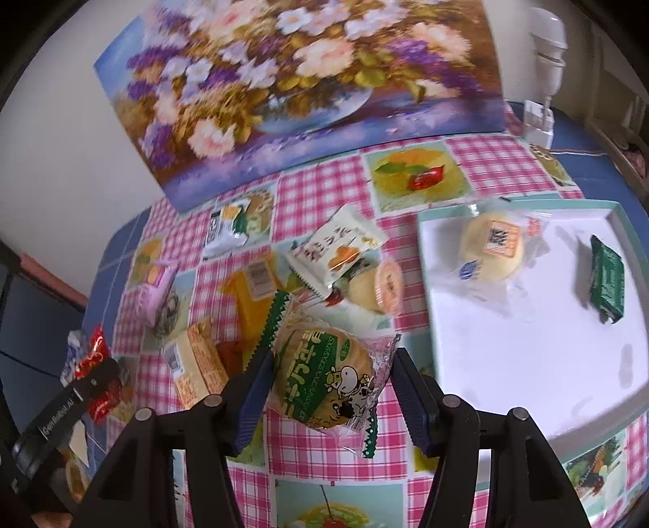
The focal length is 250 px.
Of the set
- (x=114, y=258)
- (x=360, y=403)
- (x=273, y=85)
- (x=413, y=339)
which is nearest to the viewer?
(x=360, y=403)

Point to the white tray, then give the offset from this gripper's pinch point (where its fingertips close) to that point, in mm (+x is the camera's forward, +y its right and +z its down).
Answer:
[527, 358], offset (21, 163, 23)

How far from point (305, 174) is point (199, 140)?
0.18 metres

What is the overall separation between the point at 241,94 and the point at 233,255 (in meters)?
0.23

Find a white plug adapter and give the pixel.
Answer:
(538, 120)

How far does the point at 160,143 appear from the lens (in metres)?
0.30

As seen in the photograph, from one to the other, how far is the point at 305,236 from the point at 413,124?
0.731 feet

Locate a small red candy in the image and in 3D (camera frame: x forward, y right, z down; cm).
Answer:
(426, 177), at (23.8, 10.7, -11.8)

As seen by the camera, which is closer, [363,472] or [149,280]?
[363,472]

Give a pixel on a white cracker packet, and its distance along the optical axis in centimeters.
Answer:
(337, 252), 23.2 centimeters

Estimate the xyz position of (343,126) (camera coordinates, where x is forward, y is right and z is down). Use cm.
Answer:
(29.4, 2.1, -22.0)

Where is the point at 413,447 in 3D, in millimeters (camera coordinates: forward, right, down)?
(157, 66, 127)

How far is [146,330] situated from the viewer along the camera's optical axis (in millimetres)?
314

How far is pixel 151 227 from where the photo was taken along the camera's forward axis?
45.2cm

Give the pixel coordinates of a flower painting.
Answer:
[292,81]

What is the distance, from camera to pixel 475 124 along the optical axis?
0.26 m

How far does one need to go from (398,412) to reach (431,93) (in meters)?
0.37

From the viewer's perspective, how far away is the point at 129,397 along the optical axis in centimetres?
27.2

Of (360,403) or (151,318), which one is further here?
(151,318)

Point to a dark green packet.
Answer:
(607, 280)

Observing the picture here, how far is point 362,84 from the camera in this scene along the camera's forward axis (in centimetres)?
24.4

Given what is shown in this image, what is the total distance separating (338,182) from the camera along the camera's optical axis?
0.985 ft

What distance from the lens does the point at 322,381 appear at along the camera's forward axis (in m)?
0.10
